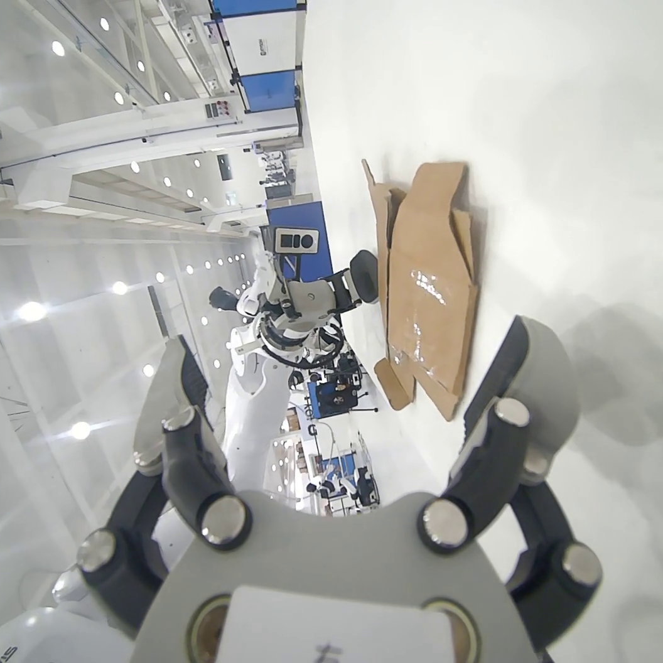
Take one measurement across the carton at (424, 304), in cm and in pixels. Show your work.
Actual size ≈ 16.6 cm
Opposite edges: (416, 172), (430, 397)
Apparent size = √((430 - 416)² + (397 - 172)²) = 225 px
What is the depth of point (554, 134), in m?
0.103
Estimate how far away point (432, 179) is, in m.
0.179
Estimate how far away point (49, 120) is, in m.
3.581
